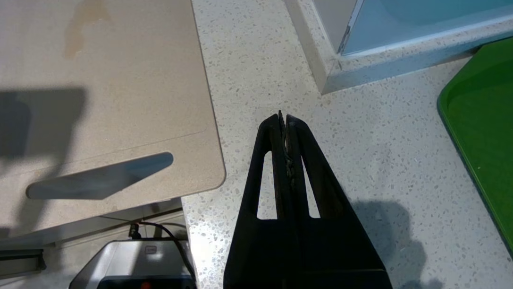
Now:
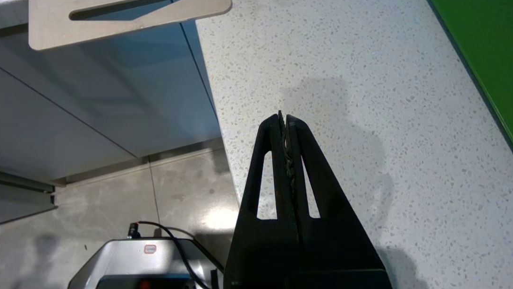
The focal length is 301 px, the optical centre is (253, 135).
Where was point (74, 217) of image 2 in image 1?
[62, 279]
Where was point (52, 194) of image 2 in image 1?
[40, 257]
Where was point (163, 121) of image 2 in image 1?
hidden
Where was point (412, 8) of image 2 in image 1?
[447, 180]
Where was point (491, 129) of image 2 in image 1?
out of view
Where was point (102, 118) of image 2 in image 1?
hidden
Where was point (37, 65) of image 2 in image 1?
hidden
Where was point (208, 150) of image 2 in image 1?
hidden
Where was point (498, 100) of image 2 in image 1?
out of view
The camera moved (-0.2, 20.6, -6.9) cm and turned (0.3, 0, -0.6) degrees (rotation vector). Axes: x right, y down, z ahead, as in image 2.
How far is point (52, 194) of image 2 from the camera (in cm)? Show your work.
In image 1: (40, 257)
Lens distortion: small
Without the rotation = (40, 257) rotated by (-0.3, 0, 0.6) degrees = (38, 257)
Shift in y = 257 - 194 = 63 px
Pixels from centre = 257 - 135 = 122 px
Depth = (focal length · move down - pixels from centre · move ahead) / shift = (301 · 20.6 - 122 · (-6.9)) / 63 = (6200.6 - (-841.8)) / 63 = 7042.4 / 63 = 111.8 cm
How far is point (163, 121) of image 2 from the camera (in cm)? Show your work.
In image 1: hidden, so can't triangulate
Depth by eye ≈ 84.2 cm
